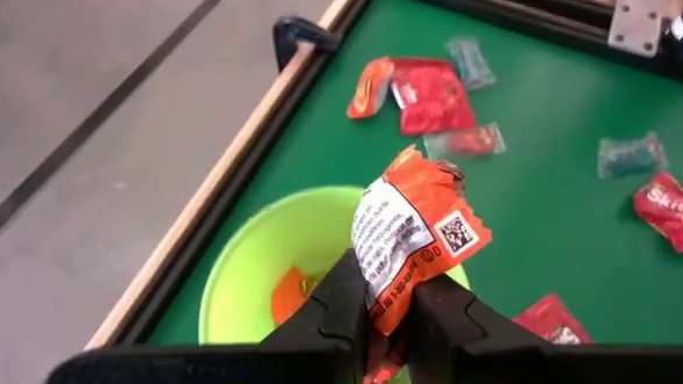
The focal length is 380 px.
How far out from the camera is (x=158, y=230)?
125.2 centimetres

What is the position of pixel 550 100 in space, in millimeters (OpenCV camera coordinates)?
(227, -100, 406)

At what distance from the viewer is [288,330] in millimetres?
62

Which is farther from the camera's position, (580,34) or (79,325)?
(79,325)

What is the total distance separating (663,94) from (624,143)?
0.092 meters

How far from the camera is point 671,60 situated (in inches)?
15.90

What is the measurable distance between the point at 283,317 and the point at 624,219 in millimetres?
320

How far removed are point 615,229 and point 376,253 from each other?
35.2 centimetres

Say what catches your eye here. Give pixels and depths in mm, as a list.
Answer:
- basket [242,265]: 226 mm
- orange candy packet [414,231]: 80 mm

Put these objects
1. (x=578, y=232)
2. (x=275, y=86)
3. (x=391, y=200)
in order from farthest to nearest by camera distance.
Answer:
1. (x=275, y=86)
2. (x=578, y=232)
3. (x=391, y=200)

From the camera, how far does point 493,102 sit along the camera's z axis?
1.331 ft

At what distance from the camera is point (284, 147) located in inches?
15.18

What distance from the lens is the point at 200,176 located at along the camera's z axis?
4.400 feet

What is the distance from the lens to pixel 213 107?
1490mm

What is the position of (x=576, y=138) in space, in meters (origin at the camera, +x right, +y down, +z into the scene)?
(0.243, -0.055, 0.383)

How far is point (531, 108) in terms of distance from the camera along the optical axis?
402 mm

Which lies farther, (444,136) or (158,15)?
(158,15)

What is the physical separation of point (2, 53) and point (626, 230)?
7.464 ft
